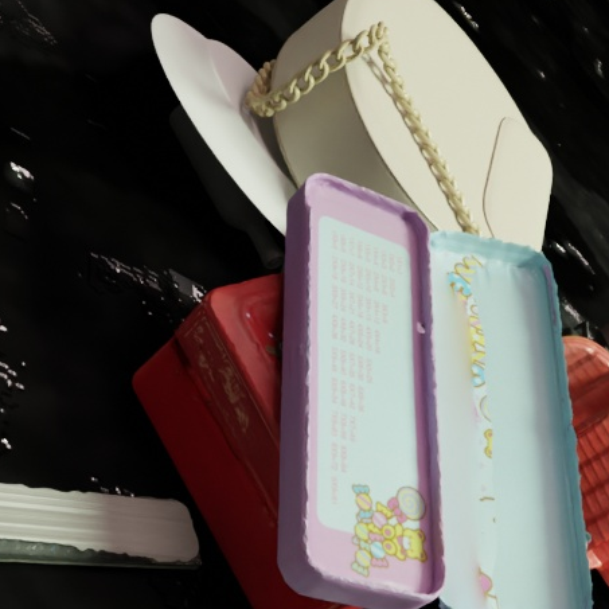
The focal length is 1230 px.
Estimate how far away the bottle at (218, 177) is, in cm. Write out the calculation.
Opposite edges: (169, 119), (282, 266)
Real size ≈ 11.1 cm
Size in the image = sqrt((282 - 169)^2 + (266 - 119)^2) = 185 px
Distance from the camera = focal length * real size / size in the image = 1230 * 11.1 / 185 = 73.8 cm
